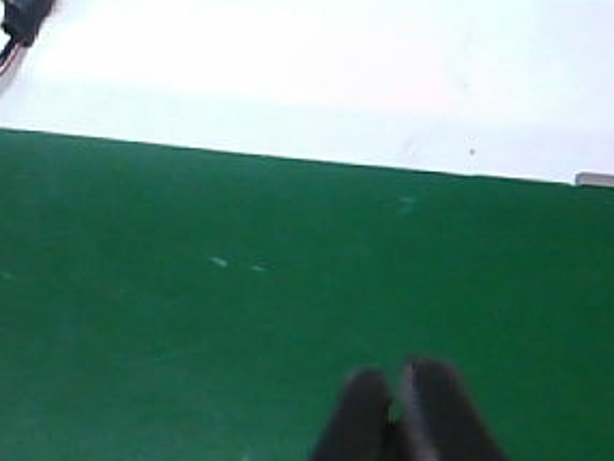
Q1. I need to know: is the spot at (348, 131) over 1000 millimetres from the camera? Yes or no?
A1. No

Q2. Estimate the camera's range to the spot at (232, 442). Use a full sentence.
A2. The spot at (232, 442) lies at roughly 29.5 centimetres from the camera.

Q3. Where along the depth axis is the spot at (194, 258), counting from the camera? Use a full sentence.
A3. The camera is separated from the spot at (194, 258) by 32.4 centimetres.

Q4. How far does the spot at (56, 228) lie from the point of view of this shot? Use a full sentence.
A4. In this image, the depth of the spot at (56, 228) is roughly 33.2 centimetres.

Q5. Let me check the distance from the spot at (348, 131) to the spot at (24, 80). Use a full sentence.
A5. A string stretched from the spot at (348, 131) to the spot at (24, 80) would measure 13.8 centimetres.

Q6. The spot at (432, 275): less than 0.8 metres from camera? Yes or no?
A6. Yes

